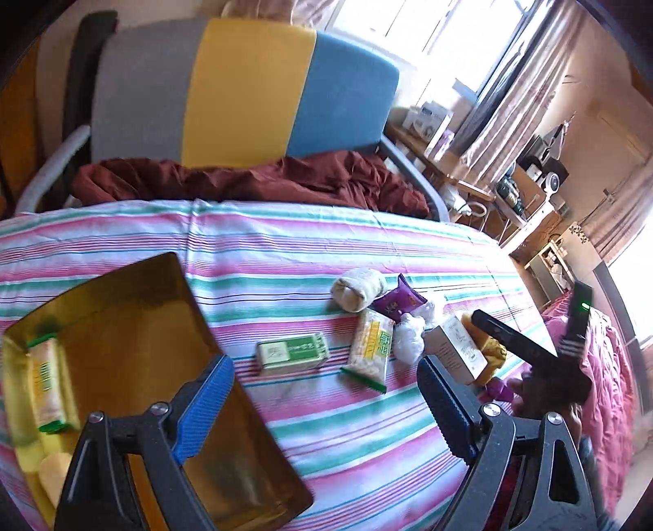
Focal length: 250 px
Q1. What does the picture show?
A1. Black grippers over a striped cloth with a gold tray and assorted small packets and boxes in a sunlit room.

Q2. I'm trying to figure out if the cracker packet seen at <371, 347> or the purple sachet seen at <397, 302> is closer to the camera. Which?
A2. The cracker packet

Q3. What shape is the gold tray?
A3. Rectangular

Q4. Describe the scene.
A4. A bed or table covered with a striped cloth holds a shiny gold tray and a cluster of small items, including packets, boxes and a purple wrapper. Black grippers reach in from the bottom of the view. Behind are a grey, yellow and blue padded backrest, a dark red cloth, and a bright window with curtains.

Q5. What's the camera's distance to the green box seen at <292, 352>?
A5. Roughly 24.1 centimetres

